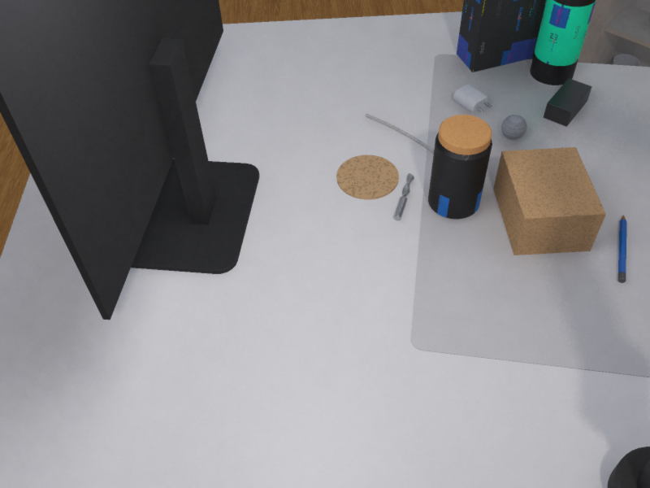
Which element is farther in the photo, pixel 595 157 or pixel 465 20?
pixel 465 20

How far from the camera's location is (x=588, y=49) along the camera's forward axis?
221.1cm

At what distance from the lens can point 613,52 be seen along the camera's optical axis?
2391 millimetres

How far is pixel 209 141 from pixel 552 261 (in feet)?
1.878

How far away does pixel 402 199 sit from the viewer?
0.983 m

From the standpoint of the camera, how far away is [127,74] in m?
0.708

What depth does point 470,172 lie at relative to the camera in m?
0.891

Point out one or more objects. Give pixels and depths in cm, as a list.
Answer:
- pencil [622, 250]: 90.8 cm
- jar [459, 166]: 88.3 cm

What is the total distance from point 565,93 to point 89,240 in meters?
0.818

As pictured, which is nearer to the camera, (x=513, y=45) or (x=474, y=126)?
(x=474, y=126)

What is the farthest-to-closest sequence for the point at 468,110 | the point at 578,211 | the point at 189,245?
the point at 468,110 → the point at 189,245 → the point at 578,211

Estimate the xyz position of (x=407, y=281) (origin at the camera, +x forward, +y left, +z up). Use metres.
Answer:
(0.897, -0.112, -0.051)

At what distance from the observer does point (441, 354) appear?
32.35 inches

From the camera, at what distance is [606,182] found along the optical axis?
100.8 centimetres

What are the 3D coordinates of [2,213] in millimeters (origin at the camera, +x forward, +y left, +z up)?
(2043, 994, 94)

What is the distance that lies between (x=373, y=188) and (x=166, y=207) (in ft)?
1.028

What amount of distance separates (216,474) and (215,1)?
2.264 feet

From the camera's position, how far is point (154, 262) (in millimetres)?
919
